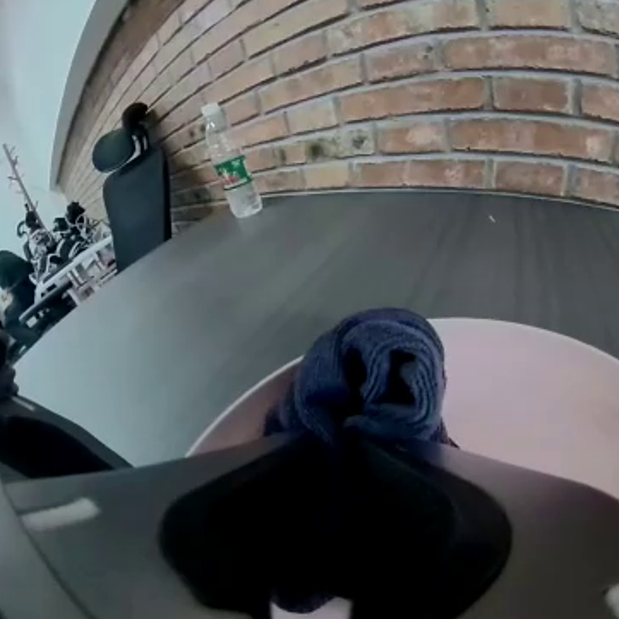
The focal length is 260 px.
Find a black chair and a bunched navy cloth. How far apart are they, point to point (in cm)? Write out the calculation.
Black chair: at (134, 180), depth ≈ 63.4 cm
Bunched navy cloth: at (376, 362), depth ≈ 10.1 cm
Difference in the image plane ≈ 76.8 cm
Depth difference = 63.4 - 10.1 = 53.3 cm
Distance = √(difference in the image plane² + depth difference²) = √(76.8² + 53.3²) = 93.5 cm
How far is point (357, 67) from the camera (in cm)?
32.9
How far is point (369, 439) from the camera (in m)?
0.091
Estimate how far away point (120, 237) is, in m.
0.756
